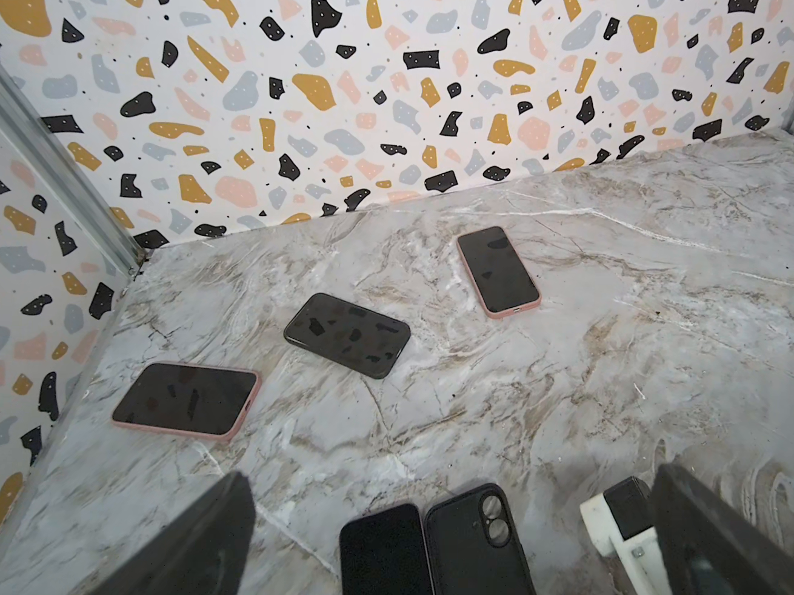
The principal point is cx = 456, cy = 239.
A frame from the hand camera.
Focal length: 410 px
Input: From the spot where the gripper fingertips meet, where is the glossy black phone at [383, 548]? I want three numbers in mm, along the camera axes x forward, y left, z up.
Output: (250, 55, -173)
